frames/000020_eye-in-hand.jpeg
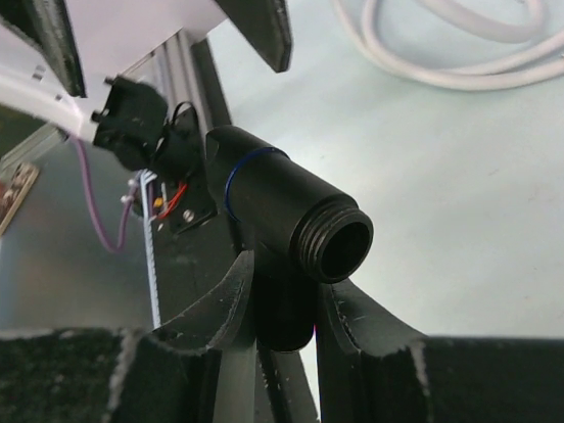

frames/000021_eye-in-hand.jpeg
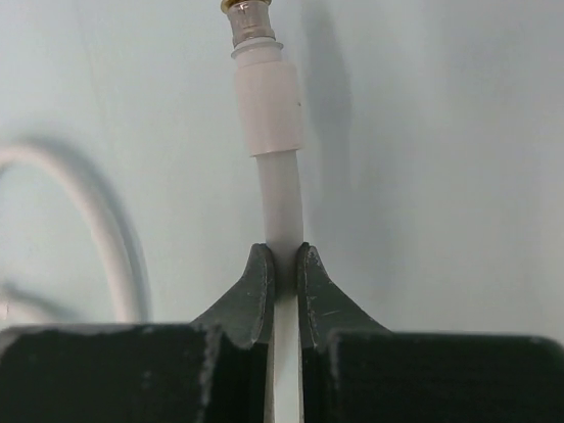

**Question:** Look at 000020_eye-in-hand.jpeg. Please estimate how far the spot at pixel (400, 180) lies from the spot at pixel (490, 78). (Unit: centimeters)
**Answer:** 13

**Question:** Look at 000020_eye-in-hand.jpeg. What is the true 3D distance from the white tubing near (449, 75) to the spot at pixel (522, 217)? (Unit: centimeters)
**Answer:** 17

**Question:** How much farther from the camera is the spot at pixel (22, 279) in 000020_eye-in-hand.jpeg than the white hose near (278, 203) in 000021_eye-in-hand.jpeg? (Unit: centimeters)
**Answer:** 52

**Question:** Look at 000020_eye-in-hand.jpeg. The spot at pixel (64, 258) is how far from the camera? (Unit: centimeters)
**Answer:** 62

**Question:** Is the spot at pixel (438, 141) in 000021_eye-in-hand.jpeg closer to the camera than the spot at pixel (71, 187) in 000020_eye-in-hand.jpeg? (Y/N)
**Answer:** Y.

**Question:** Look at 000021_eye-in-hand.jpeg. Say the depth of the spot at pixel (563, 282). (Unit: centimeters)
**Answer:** 15

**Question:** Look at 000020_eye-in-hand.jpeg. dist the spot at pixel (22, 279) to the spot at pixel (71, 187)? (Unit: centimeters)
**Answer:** 17

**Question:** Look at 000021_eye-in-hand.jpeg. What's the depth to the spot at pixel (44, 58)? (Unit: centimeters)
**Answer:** 28

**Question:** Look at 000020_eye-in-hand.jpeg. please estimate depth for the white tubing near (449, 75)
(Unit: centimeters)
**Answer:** 41

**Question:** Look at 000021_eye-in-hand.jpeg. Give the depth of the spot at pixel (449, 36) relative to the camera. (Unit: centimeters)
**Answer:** 16

